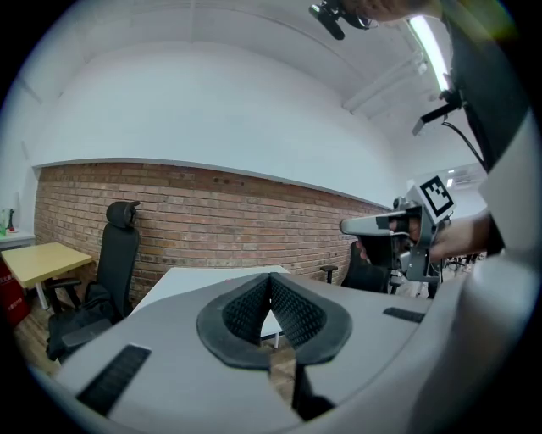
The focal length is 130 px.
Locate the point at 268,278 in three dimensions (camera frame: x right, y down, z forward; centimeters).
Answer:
(-0.2, 5.3, 10.1)

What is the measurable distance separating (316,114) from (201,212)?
1514 millimetres

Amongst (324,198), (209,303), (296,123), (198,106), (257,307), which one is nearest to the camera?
(209,303)

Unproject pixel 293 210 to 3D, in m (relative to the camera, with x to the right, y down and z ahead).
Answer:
(0.197, -0.039, 1.104)

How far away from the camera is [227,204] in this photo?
34.87 inches

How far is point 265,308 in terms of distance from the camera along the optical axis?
97 millimetres

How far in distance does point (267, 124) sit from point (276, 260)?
110.7cm

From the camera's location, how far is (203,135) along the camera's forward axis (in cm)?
69.7

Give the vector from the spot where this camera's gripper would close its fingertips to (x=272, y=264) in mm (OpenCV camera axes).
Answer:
(4, 341, 882)

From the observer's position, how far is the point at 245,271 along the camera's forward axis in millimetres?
845

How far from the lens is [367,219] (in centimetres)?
16.5

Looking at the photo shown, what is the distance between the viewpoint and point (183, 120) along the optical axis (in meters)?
0.638

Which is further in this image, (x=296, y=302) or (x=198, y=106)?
(x=198, y=106)

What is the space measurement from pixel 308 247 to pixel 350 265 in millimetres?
613

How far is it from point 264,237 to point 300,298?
3.024 ft

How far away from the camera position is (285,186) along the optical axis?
1.088 meters

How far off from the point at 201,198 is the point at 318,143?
1.152 m

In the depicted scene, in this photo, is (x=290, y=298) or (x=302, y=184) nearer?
(x=290, y=298)

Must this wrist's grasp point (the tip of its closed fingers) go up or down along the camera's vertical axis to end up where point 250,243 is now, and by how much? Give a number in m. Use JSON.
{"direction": "down", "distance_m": 0.160}

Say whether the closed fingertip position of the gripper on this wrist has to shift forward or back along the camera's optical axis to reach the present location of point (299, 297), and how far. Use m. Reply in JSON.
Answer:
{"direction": "back", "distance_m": 0.038}

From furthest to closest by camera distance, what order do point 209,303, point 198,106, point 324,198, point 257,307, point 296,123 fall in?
point 324,198
point 296,123
point 198,106
point 257,307
point 209,303

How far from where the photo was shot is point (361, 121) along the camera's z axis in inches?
65.68

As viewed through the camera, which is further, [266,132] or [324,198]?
[324,198]

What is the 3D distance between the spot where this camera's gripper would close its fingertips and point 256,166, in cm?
83.1

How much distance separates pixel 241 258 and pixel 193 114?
1080 millimetres

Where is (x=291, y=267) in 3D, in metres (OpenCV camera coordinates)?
(0.183, 0.458, 1.064)

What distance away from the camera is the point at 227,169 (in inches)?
31.01
